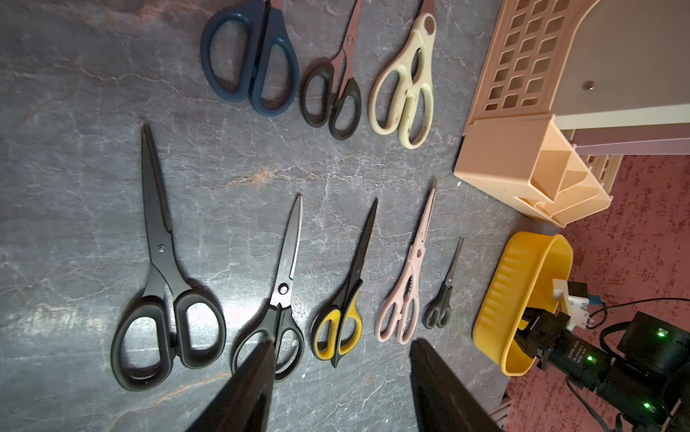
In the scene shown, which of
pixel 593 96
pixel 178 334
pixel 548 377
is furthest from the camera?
pixel 548 377

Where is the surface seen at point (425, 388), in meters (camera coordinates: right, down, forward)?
(0.027, 0.053, 0.079)

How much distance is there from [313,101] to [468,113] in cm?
22.7

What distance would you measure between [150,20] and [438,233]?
347 millimetres

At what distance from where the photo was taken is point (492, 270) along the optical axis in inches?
17.73

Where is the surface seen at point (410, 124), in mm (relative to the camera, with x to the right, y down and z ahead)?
(73, -90, 258)

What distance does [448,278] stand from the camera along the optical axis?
373mm

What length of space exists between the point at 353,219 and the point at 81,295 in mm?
211

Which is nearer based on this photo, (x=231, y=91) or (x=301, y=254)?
(x=231, y=91)

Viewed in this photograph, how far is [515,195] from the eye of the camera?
1.051 feet

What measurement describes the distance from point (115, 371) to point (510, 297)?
0.507 m

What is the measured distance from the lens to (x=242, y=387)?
0.070m

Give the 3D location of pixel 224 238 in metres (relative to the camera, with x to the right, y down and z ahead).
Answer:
(-0.094, 0.018, 0.194)

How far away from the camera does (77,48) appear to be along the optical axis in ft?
0.440

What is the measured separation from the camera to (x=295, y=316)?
9.59 inches

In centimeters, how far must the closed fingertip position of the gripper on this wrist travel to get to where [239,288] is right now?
14.4

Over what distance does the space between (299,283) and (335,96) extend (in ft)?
0.549

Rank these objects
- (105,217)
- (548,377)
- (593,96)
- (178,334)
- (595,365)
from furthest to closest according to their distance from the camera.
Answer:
(548,377)
(595,365)
(593,96)
(178,334)
(105,217)

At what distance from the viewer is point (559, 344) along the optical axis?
37.4 centimetres

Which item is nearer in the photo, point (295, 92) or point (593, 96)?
point (295, 92)

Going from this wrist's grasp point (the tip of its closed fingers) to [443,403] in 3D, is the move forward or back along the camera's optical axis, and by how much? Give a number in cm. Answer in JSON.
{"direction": "back", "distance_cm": 3.0}

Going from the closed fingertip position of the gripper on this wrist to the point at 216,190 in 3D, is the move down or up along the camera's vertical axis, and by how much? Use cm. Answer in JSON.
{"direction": "up", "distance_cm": 6.7}

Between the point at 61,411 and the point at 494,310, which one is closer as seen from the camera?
the point at 61,411

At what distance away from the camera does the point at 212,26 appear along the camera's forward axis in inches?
6.17

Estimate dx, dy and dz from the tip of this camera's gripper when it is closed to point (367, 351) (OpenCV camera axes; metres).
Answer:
(0.033, 0.114, 0.216)

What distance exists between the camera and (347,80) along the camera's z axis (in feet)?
0.714

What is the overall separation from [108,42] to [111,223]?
0.331ft
